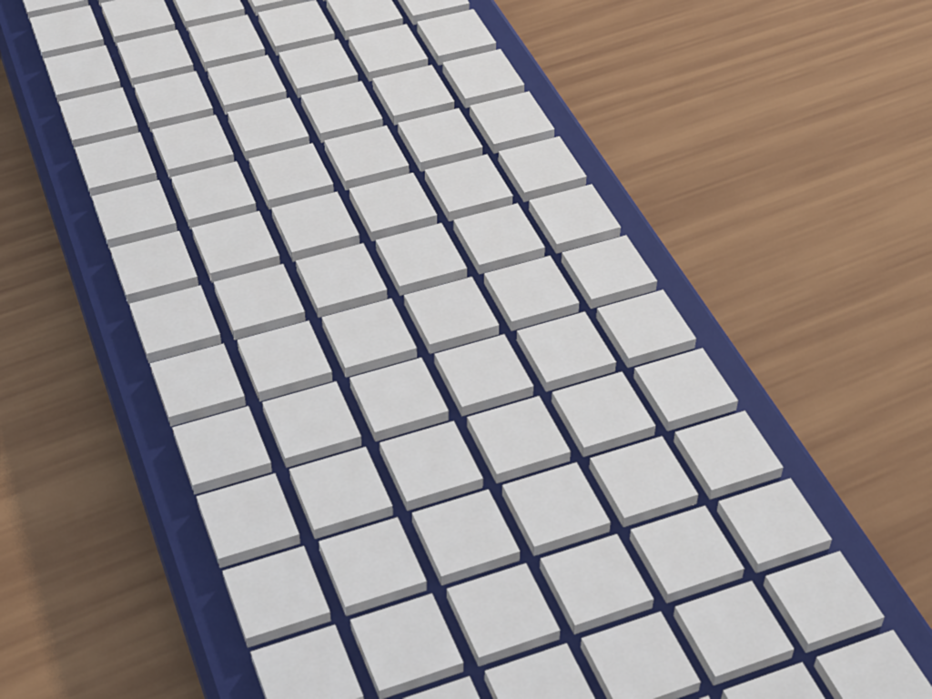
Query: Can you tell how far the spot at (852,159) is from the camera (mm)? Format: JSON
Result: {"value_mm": 409}
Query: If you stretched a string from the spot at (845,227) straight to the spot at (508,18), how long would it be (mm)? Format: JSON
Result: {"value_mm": 119}
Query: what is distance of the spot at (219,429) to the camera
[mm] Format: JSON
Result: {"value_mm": 324}
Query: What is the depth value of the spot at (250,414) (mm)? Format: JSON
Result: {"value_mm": 326}
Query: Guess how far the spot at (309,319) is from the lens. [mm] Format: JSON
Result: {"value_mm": 349}
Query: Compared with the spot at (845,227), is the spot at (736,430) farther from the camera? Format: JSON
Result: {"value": false}
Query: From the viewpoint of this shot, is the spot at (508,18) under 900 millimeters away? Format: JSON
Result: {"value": true}
